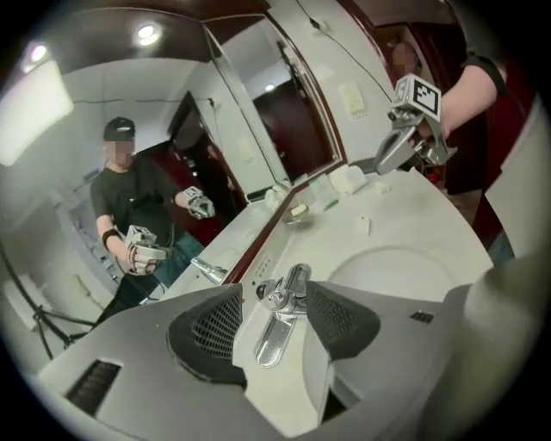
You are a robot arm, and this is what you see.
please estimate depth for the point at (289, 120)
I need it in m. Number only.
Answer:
0.700
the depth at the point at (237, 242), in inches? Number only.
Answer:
26.2
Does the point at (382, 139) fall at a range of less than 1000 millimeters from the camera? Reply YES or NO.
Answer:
YES
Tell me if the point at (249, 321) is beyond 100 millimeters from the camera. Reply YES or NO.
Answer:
YES
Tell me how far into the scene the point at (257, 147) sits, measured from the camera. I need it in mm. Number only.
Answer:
812
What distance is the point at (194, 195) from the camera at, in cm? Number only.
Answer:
57.0
